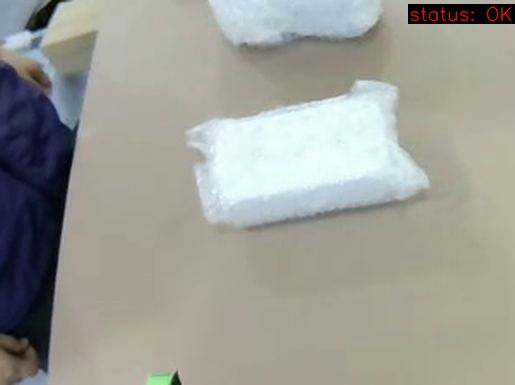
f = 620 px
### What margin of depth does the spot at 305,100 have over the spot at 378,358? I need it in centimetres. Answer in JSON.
{"value_cm": 11.4}

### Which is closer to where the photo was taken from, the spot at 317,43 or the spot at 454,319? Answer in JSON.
{"value": "spot at 454,319"}

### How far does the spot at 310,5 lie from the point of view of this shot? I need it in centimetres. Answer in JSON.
{"value_cm": 52.9}

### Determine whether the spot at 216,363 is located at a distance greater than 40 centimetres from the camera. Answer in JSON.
{"value": true}

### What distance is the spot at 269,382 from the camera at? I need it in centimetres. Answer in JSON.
{"value_cm": 46.1}

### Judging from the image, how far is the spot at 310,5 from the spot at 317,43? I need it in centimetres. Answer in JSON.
{"value_cm": 5.6}

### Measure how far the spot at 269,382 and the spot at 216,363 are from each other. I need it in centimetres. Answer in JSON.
{"value_cm": 4.7}

